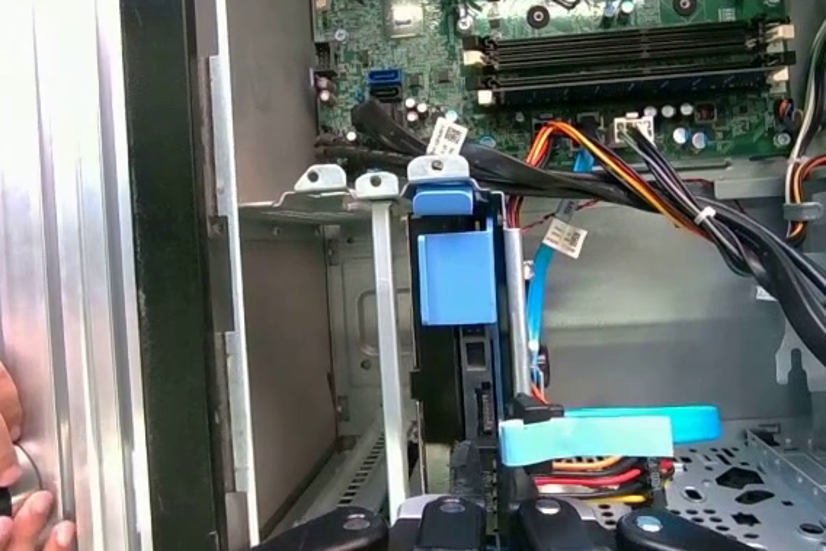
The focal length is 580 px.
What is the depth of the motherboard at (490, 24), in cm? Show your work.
True size ≈ 24.1 cm
Opposite edges: (314, 24), (790, 24)
Size in pixels = 790 - 314 = 476 px
Depth = focal length * true size / size in pixels = 580 * 24.1 / 476 = 29.4 cm
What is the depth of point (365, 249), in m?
0.323
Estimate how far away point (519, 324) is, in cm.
17.2
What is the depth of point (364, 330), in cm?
32.2
